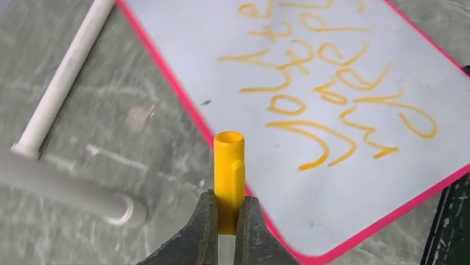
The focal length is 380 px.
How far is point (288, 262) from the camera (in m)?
0.084
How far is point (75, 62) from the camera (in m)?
0.532
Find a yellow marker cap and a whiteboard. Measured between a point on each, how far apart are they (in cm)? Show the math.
Yellow marker cap: at (227, 140), depth ~ 13.4 cm
Whiteboard: at (300, 65), depth ~ 33.7 cm
Gap across the image ~ 9.2 cm
Depth gap = 33.7 - 13.4 = 20.3 cm
Distance = sqrt(gap across the image**2 + depth gap**2) = sqrt(9.2**2 + 20.3**2) = 22.3 cm
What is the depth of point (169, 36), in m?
0.317
